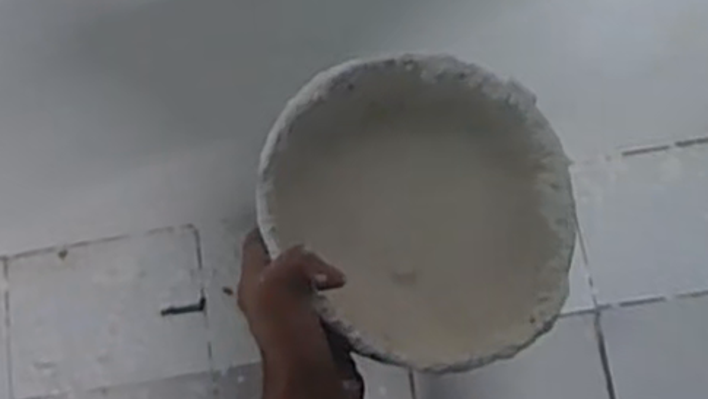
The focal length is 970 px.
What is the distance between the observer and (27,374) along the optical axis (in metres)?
1.47

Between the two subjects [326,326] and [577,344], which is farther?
[577,344]

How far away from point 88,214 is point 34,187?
86mm

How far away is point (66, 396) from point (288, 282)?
102.4 cm

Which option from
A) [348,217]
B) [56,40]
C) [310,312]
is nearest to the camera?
[310,312]

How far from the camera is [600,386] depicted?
1.46m

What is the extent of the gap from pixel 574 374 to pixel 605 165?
1.044 ft

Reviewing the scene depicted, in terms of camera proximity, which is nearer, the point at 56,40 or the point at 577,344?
the point at 56,40

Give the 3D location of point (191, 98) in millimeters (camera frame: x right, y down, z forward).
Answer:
(-233, -145, 1407)

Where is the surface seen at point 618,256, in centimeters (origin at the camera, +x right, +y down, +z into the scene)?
(40.6, 8.7, 148.8)

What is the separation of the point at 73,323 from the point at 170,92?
0.38 meters

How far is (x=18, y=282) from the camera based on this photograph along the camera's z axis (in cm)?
149.4

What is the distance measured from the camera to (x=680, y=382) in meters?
1.47

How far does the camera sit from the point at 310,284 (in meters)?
0.54

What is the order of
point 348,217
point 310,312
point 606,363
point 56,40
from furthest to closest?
point 606,363
point 56,40
point 348,217
point 310,312

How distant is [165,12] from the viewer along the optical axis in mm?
1341

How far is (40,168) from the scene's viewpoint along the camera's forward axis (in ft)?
4.71

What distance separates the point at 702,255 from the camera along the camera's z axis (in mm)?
1481

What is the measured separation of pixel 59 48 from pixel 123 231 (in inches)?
11.97

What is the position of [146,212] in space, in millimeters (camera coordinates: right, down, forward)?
(-311, 18, 1490)

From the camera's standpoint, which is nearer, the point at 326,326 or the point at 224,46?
the point at 326,326

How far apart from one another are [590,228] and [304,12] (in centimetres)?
54.9

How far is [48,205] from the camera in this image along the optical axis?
1.47m
